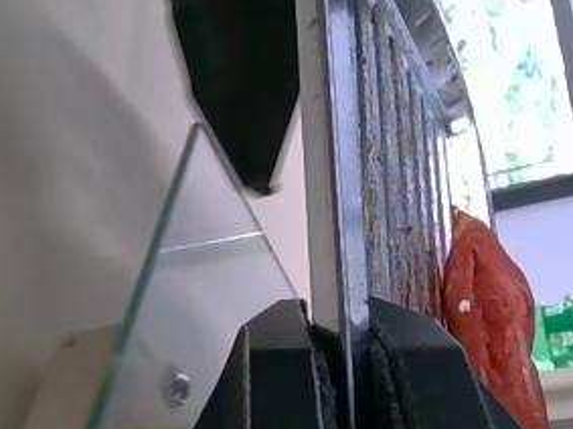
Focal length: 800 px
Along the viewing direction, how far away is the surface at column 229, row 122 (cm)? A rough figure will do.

14 cm

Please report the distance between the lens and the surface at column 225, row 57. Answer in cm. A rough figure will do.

14 cm

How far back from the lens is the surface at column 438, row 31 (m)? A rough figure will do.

0.19 m

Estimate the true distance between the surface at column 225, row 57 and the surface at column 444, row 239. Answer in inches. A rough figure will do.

3 in

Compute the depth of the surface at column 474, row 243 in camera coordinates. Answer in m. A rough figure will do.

0.17 m

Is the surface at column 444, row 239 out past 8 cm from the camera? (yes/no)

yes

